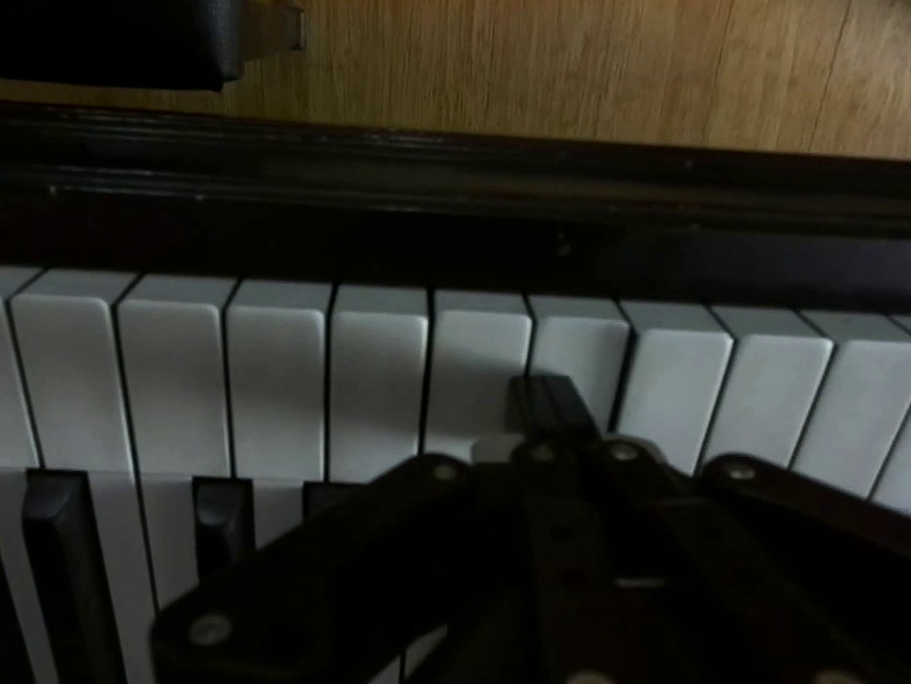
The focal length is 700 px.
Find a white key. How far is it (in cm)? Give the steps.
Location: (681, 345)
Endpoints: (625, 386), (718, 389)
Apparent size = sqrt((718 - 625)^2 + (389 - 386)^2) = 93 px
Actual size: about 2.2 cm
Depth = focal length * actual size / apparent size = 700 * 2.2 / 93 = 16.6 cm
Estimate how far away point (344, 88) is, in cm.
82.8
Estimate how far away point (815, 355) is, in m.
0.162
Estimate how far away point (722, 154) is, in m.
0.214
